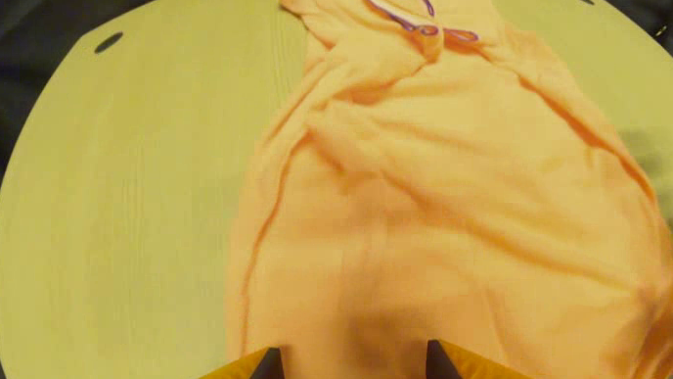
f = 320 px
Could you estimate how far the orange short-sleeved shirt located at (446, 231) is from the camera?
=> ~175 mm.
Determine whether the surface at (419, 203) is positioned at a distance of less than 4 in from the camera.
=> No.
